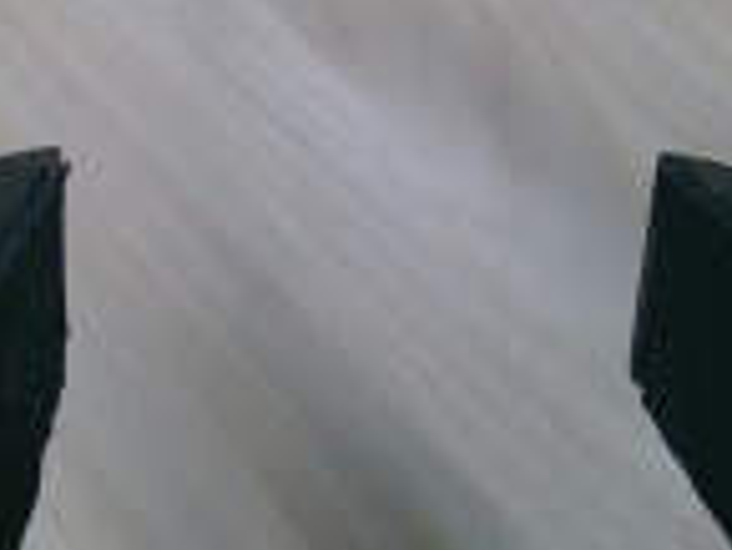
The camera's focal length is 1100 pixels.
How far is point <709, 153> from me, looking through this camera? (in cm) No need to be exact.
18 centimeters or so.
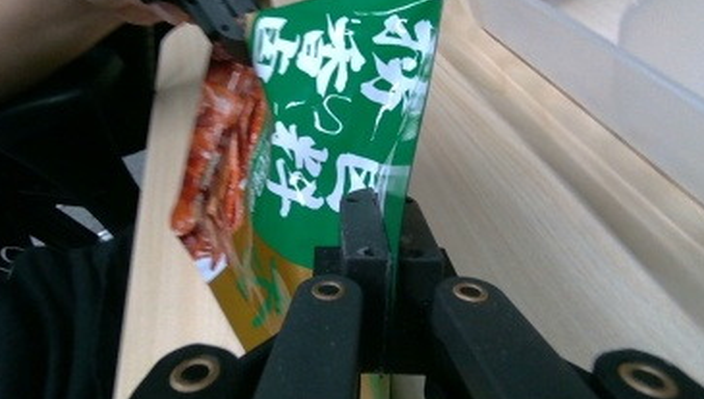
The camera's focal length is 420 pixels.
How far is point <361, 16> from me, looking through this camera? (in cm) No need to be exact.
10 centimeters or so.
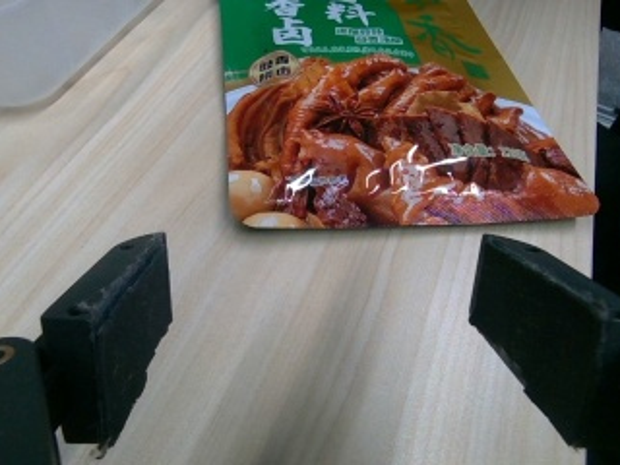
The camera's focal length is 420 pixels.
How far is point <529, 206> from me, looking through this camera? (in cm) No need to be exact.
19 centimeters or so.
